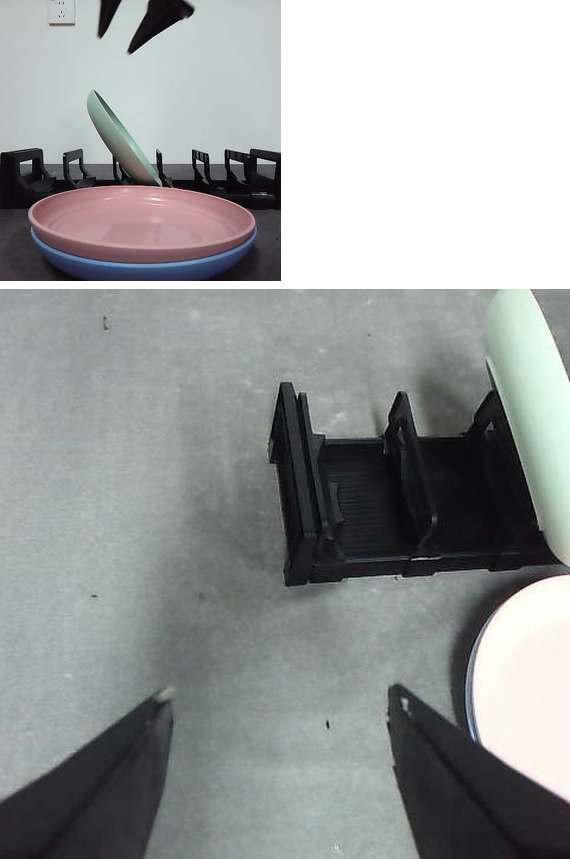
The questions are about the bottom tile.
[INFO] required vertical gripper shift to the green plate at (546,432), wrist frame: 1.6 in up
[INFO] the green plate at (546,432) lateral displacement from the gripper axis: 5.5 in right
